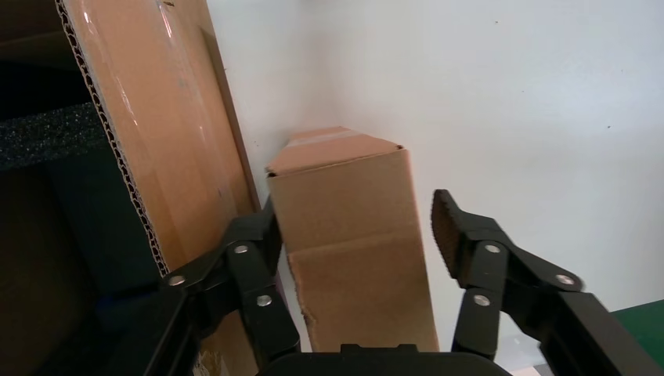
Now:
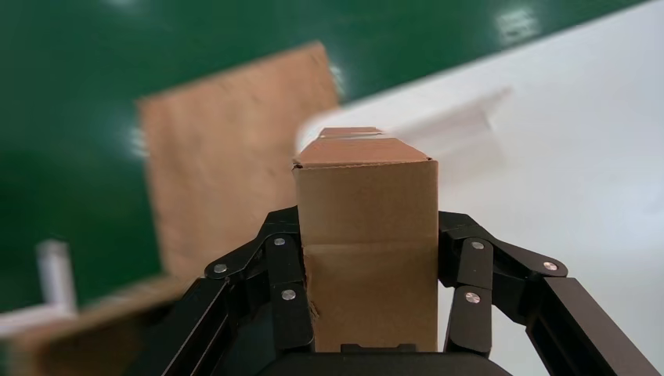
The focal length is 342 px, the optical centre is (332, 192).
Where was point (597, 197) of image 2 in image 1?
[594, 25]
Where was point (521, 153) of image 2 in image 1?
out of view
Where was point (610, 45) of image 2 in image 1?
out of view
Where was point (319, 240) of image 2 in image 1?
moved
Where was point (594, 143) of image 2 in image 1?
out of view
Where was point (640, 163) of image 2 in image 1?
out of view
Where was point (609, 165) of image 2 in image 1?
out of view
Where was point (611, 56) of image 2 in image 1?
out of view
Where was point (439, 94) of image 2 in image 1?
out of view
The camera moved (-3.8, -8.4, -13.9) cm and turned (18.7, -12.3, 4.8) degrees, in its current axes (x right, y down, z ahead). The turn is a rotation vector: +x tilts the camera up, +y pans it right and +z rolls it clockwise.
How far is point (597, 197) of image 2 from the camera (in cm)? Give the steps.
Match in image 1: (594, 25)
Lens distortion: small
Without the rotation = (594, 25) rotated by (-18.7, 12.3, -4.8) degrees = (678, 104)
Disparity in y = 104 - 197 = -93 px
Pixels from centre = 104 - 192 = -88 px
Depth = (focal length * move down - pixels from centre * move ahead) / disparity = (342 * (-8.4) - (-88) * (-13.9)) / (-93) = (-2872.8 - 1223.2) / (-93) = -4096 / (-93) = 44.0 cm
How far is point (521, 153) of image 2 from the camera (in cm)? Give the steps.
Match in image 1: out of view, so can't triangulate
Estimated depth: about 45.1 cm
